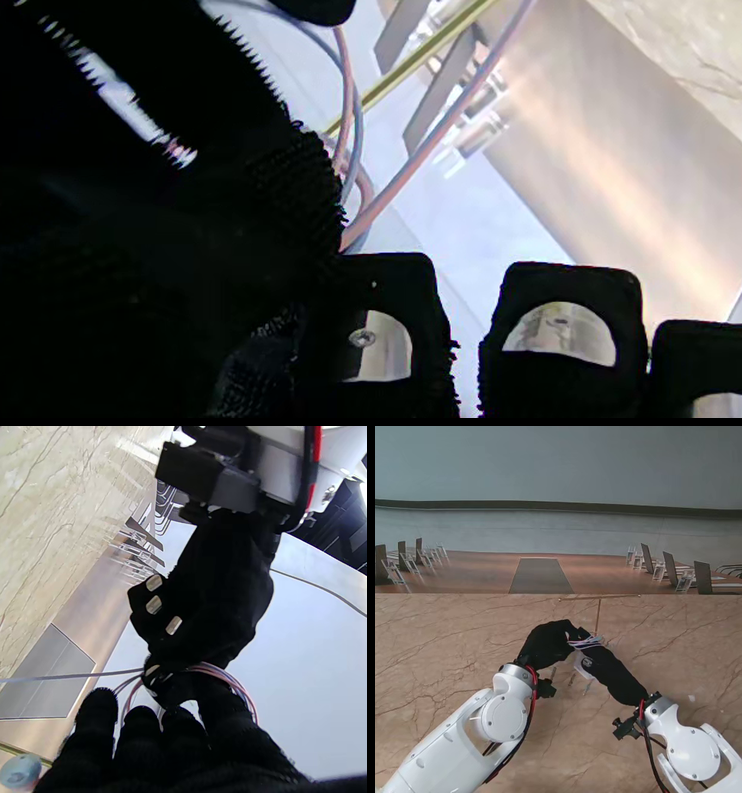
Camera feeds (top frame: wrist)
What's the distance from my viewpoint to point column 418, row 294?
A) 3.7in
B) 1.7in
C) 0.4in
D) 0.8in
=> A) 3.7in
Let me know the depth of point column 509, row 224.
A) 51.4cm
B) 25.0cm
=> A) 51.4cm
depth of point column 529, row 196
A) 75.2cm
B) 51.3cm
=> B) 51.3cm
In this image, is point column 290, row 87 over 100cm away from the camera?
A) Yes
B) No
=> B) No
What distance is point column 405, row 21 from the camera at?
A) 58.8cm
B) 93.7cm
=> A) 58.8cm
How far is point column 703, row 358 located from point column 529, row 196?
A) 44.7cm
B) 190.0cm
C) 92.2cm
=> A) 44.7cm
